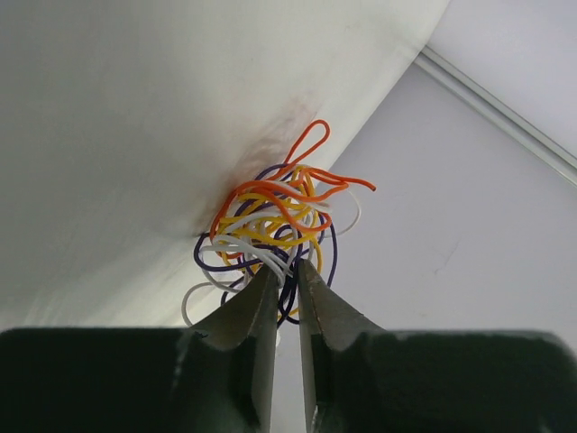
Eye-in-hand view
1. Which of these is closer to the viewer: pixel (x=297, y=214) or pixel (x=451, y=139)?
pixel (x=297, y=214)
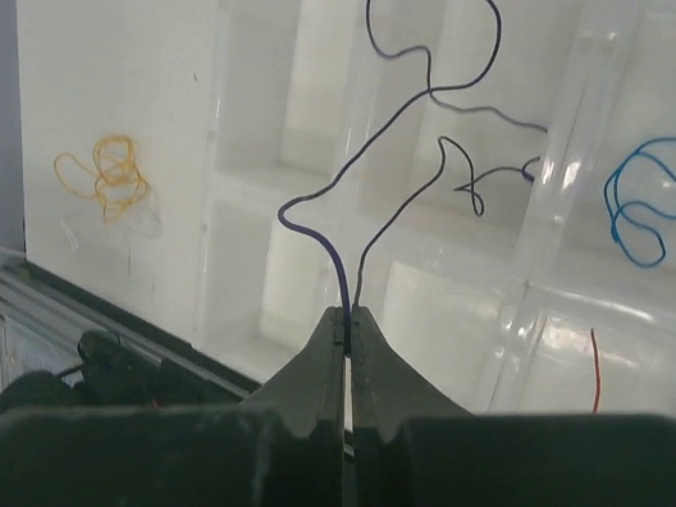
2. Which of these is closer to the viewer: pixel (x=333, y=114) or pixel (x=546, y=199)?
pixel (x=546, y=199)
